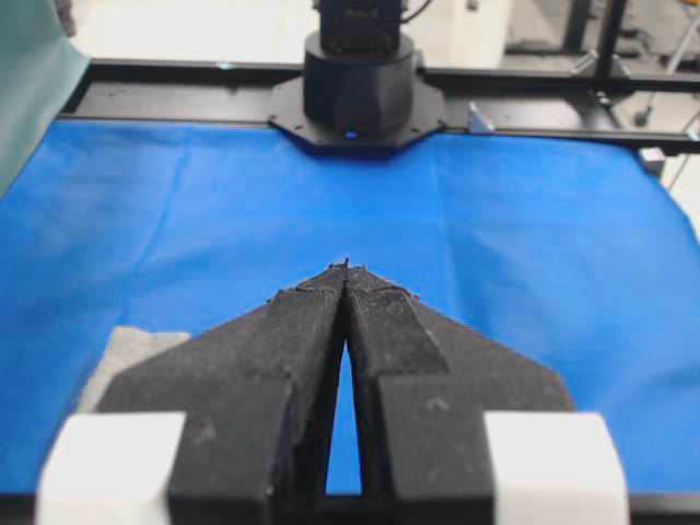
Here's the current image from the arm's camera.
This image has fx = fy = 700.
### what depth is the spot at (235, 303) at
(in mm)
The spot at (235, 303) sits about 548 mm away.

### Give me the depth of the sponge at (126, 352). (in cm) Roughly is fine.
About 47 cm.

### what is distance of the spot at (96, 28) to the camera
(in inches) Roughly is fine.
The depth is 83 in.

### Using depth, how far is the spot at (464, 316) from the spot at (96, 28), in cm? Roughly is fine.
Somewhere around 194 cm.

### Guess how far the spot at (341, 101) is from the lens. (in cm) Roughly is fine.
Depth: 73 cm.

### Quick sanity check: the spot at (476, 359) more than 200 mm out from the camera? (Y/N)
N

